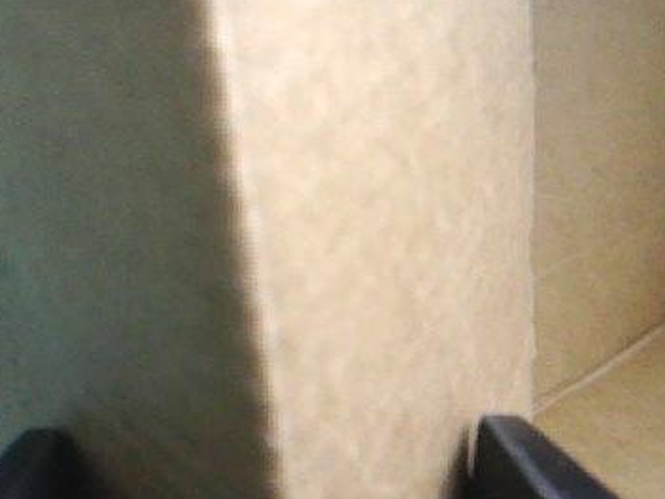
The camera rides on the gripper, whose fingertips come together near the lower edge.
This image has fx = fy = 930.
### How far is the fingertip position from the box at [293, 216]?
5.6 centimetres

